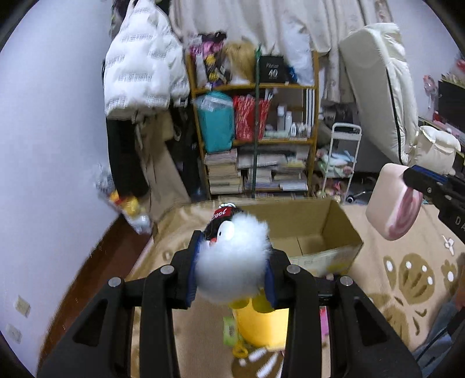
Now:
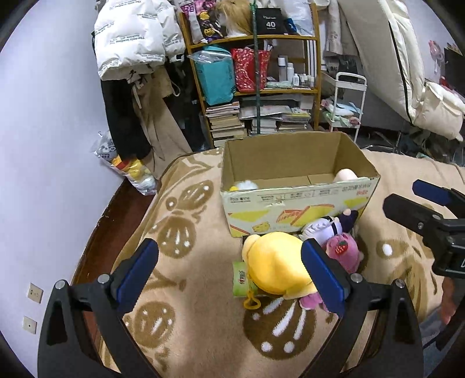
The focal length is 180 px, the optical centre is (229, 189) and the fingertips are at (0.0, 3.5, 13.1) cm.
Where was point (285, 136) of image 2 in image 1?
[277, 204]
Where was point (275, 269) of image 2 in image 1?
[259, 326]
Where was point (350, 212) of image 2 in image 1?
[332, 276]
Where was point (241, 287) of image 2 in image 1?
[230, 338]
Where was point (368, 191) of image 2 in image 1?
[351, 257]
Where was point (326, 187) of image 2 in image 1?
[309, 258]
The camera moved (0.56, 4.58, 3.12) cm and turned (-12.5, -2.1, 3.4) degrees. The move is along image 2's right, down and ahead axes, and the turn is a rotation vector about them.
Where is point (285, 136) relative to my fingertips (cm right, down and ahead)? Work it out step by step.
Match in image 1: (277, 204)
Lens distortion: too large to triangulate
Depth ~ 31.7 cm
Right of the camera ~ 10.5 cm
Down from the camera ~ -9.9 cm
From the fingertips = (right, down, depth) - fingertips = (10.5, -9.9, 31.7) - (0.0, 3.5, 13.1) = (10.5, -13.4, 18.6) cm
Between the fingers? no
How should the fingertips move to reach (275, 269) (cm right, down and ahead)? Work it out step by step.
Match in image 1: (259, 326)
Lens distortion: too large to triangulate
Depth ~ 18.7 cm
Right of the camera ~ 5.2 cm
Down from the camera ~ 9.1 cm
From the fingertips = (right, down, depth) - fingertips = (5.2, 9.1, 18.7) - (0.0, 3.5, 13.1) = (5.2, 5.6, 5.6) cm
Between the fingers? no
